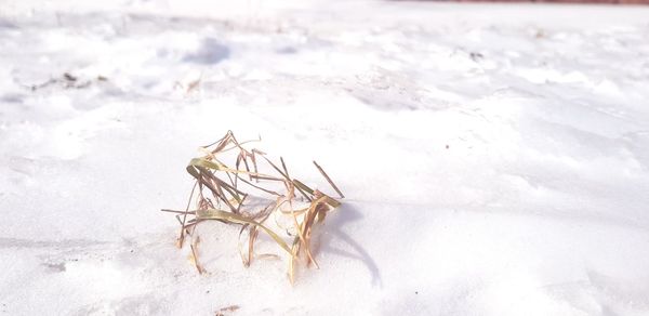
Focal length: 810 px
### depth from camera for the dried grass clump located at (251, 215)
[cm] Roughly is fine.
Around 80cm

